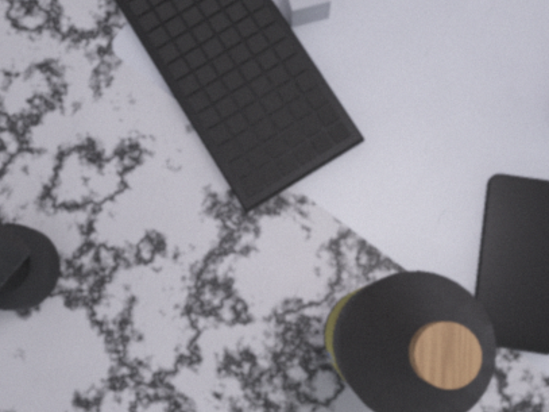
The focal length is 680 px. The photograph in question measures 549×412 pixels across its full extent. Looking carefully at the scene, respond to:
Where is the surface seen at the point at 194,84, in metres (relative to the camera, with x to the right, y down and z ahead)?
(-0.075, -0.115, 0.645)

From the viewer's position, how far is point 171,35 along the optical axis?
0.653 metres

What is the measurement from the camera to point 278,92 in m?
0.643

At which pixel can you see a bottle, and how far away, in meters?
(413,346), 0.319 meters

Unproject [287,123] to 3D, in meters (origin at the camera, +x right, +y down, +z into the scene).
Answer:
(0.012, -0.076, 0.636)

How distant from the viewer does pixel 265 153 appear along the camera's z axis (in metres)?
0.632

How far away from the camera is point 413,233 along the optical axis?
0.633 m

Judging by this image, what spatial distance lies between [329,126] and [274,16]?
12.0 centimetres

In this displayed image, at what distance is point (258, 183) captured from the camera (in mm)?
627

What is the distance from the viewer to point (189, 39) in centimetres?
65.2

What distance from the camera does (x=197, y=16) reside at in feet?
2.151

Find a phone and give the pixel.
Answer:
[524,261]

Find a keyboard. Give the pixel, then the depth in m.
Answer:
(212, 35), 0.652 m

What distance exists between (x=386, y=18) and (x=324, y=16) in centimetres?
6.1

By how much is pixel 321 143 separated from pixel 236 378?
8.97 inches

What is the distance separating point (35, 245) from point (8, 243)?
3.28 inches

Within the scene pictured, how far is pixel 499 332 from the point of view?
608 millimetres
